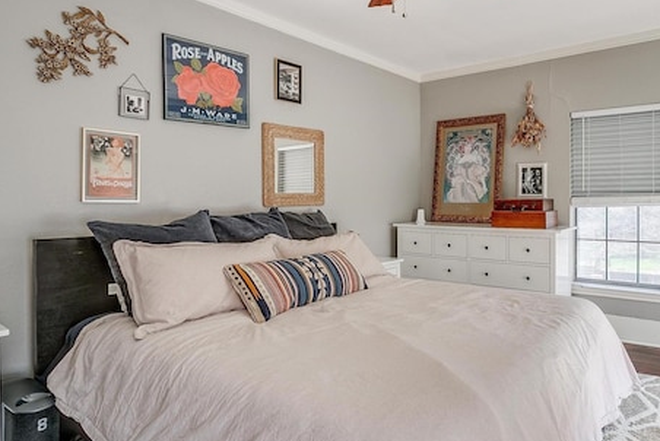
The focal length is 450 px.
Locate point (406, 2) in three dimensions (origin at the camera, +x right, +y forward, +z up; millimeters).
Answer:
(519, 2932, 1466)

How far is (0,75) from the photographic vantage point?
2.28 m

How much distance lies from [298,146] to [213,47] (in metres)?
0.93

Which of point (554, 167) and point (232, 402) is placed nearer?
point (232, 402)

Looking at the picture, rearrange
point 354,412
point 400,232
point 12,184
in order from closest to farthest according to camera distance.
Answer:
point 354,412 → point 12,184 → point 400,232

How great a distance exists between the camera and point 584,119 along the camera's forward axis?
148 inches

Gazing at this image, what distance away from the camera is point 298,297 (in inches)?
89.3

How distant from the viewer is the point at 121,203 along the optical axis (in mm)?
2665

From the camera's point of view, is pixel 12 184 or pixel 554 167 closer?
pixel 12 184

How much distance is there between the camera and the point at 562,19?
3.12 metres

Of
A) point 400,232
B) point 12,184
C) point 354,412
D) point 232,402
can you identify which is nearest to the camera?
point 354,412

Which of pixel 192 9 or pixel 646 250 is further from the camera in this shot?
pixel 646 250

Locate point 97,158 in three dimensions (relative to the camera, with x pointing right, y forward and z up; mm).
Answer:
(-1223, 2559, 336)

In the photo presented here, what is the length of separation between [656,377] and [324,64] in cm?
337

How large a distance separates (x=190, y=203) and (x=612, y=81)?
3468 millimetres

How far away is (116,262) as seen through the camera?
2.25 metres

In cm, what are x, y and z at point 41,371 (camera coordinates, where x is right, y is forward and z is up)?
(-133, 233, -70)

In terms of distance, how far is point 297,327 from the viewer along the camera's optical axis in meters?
1.93

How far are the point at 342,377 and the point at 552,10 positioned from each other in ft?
9.65

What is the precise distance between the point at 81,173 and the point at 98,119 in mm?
307

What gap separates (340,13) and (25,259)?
94.6 inches

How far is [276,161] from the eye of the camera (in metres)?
3.40

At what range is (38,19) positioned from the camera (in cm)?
237
